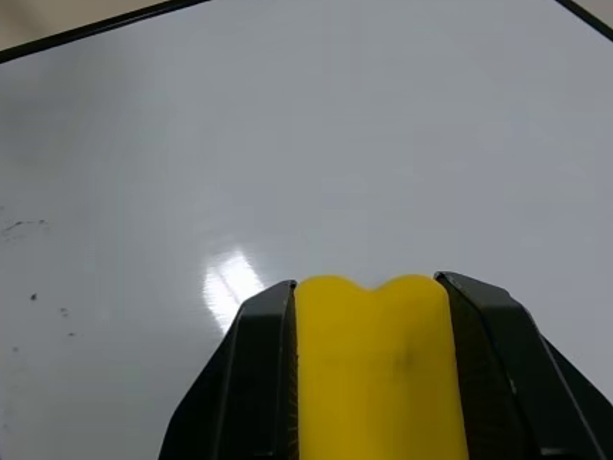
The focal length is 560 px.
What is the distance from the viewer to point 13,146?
0.442 ft

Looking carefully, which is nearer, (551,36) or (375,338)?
(375,338)

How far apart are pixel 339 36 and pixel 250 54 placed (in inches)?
1.04

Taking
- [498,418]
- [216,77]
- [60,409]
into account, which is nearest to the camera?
[498,418]

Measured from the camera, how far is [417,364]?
0.086m

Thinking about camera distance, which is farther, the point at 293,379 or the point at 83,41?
the point at 83,41

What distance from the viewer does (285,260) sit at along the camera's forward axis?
121 mm

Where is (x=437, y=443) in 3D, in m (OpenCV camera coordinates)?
(0.019, 0.030, 0.078)

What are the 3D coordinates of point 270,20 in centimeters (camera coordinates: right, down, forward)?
(-1.0, -6.0, 16.4)

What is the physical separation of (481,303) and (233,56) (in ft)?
0.340

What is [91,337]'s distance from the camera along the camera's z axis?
0.359 feet

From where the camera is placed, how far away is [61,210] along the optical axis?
12.6 centimetres

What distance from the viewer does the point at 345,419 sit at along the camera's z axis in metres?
0.080

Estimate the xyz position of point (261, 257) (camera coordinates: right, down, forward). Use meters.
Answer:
(-0.010, 0.006, 0.121)

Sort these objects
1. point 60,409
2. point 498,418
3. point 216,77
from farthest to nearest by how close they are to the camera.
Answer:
point 216,77, point 60,409, point 498,418

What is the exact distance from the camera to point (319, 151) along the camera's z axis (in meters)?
0.138

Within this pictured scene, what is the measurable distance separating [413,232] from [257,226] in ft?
0.114

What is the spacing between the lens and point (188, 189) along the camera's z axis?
130mm

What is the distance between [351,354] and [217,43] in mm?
105

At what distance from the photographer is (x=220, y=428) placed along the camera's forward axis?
0.209 ft

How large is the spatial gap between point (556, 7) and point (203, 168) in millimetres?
120

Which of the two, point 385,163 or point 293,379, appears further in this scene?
point 385,163

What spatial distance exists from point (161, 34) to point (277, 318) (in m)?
0.108
